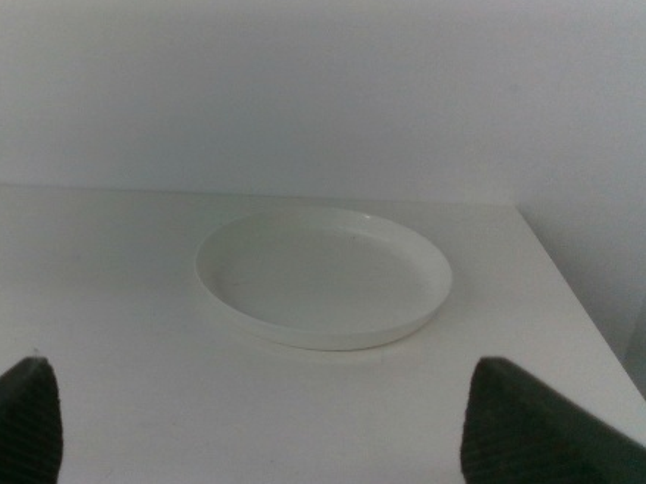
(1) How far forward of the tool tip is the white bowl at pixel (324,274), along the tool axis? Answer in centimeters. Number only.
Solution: 36.4
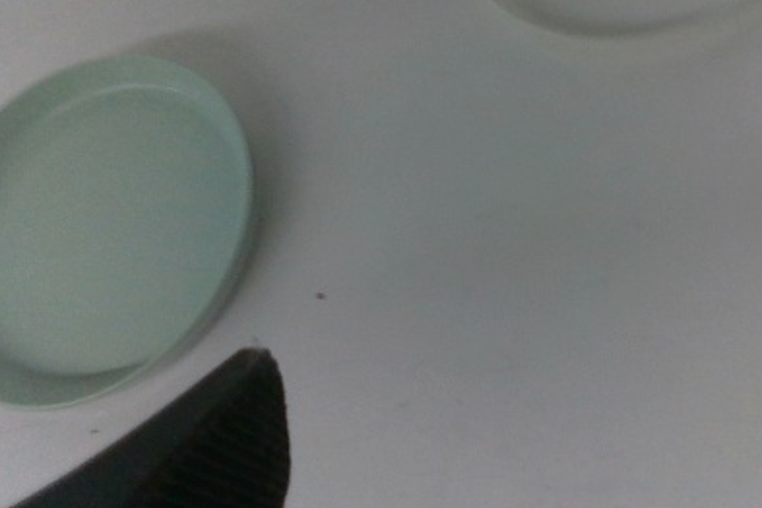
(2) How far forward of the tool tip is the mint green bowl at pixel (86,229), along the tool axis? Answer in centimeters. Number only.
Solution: 32.9
